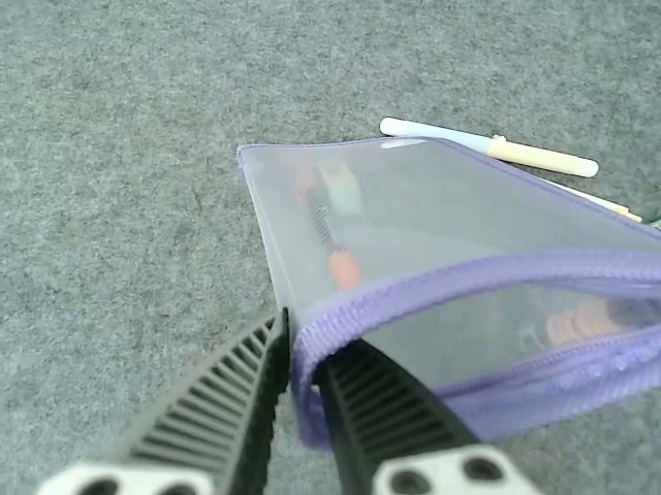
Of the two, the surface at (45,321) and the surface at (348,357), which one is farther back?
The surface at (45,321)
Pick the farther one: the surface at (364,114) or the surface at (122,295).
The surface at (364,114)
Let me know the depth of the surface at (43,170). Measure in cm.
29.0cm
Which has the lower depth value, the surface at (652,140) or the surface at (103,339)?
The surface at (103,339)
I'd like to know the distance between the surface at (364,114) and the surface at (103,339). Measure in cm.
21.2cm
